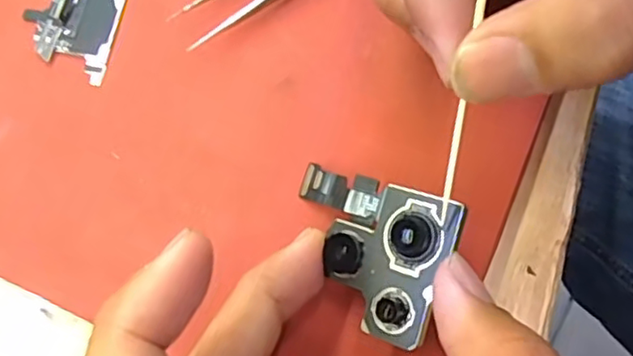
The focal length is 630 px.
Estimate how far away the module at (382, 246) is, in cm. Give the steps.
Edges: (298, 193), (457, 245)
True size ≈ 4.5 cm
Apparent size = sqrt((457 - 298)^2 + (245 - 193)^2) = 167 px
Depth = focal length * true size / apparent size = 630 * 4.5 / 167 = 17.0 cm
